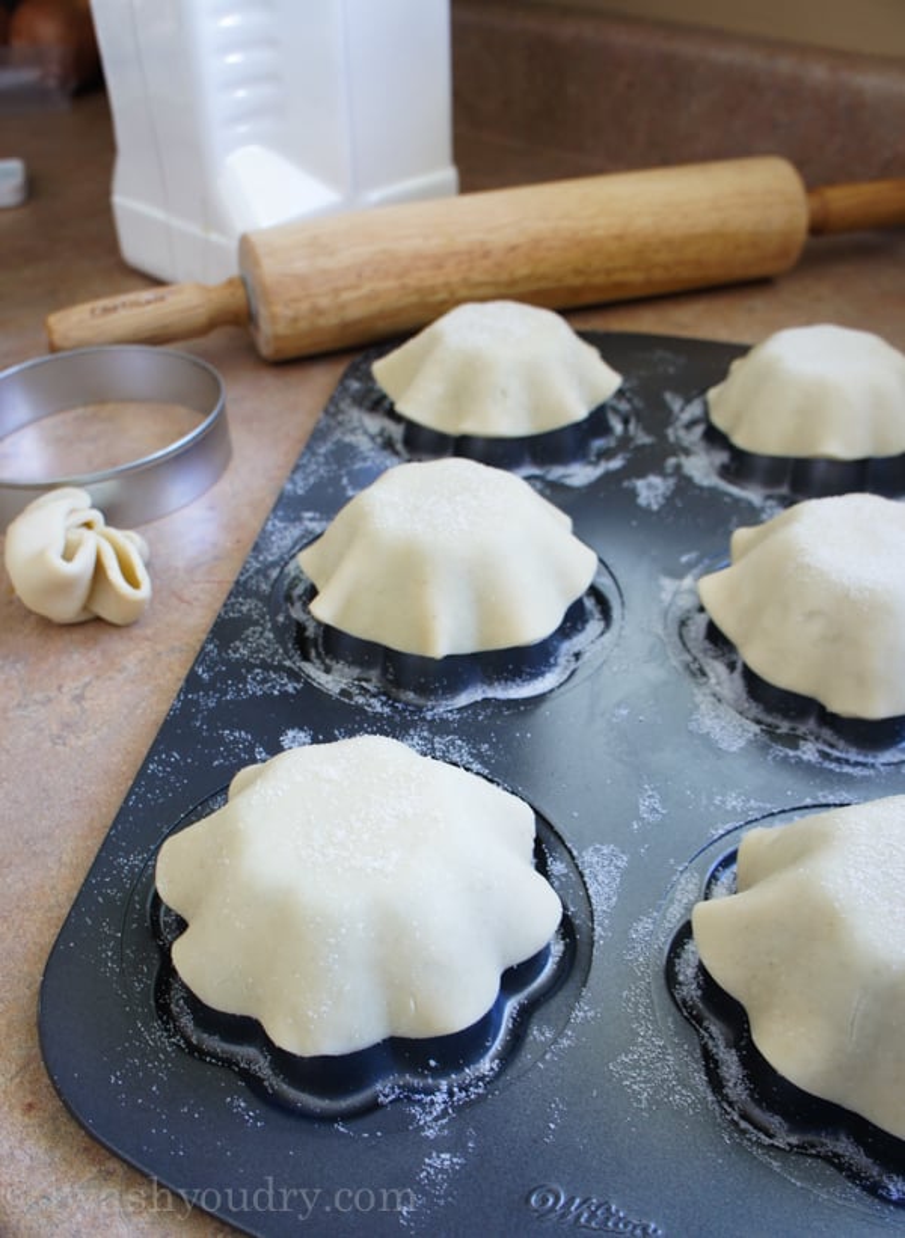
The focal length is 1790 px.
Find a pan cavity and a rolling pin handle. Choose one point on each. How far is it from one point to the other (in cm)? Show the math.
Pan cavity: at (386, 1062), depth ≈ 47.5 cm
Rolling pin handle: at (151, 315), depth ≈ 70.0 cm
Gap across the image ≈ 25.7 cm
Depth gap = 70.0 − 47.5 = 22.5 cm
Distance = √(gap across the image² + depth gap²) = √(25.7² + 22.5²) = 34.2 cm
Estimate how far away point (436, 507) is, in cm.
58.2
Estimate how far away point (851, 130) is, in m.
0.813
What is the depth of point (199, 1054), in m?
0.478
